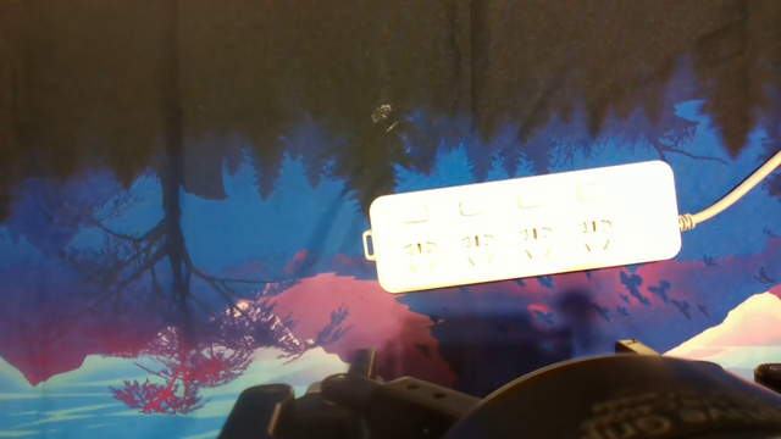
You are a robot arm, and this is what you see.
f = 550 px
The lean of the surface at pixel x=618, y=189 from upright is 87°.
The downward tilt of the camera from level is 89°.
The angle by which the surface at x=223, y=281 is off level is 0°.
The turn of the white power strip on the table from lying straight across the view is 7°.
